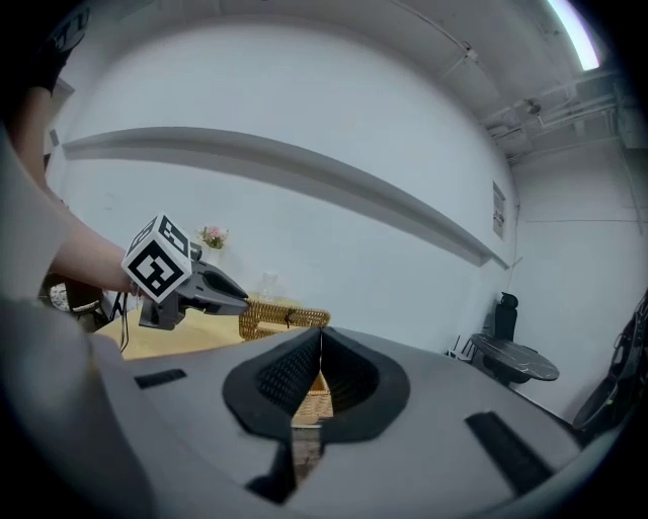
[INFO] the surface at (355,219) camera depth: 33.8 in
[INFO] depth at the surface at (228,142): 24.1 in
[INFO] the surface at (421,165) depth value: 29.7 in
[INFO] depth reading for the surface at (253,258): 29.8 in
